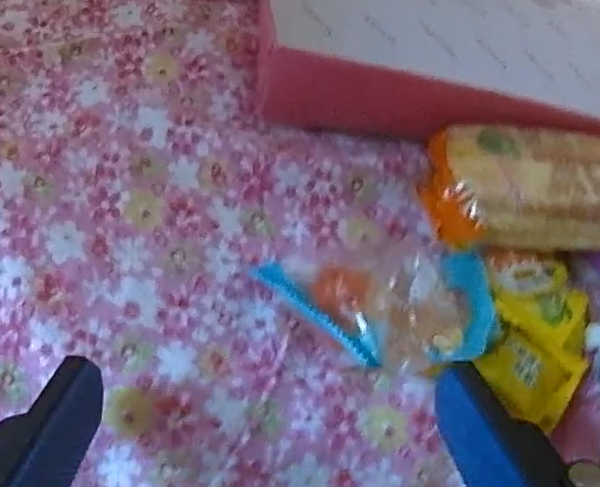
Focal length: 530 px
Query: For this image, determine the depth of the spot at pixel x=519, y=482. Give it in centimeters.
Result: Approximately 7.3 centimeters.
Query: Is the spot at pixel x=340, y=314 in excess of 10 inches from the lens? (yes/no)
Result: no
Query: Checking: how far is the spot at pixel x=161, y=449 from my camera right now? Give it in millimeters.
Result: Estimated at 121 millimeters.
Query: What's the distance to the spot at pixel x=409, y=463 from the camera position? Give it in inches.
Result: It's about 5.2 inches away.
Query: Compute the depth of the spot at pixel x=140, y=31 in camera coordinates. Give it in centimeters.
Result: Close to 18.0 centimeters.
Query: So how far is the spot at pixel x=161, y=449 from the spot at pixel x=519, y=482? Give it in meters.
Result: About 0.085 meters, straight-line.
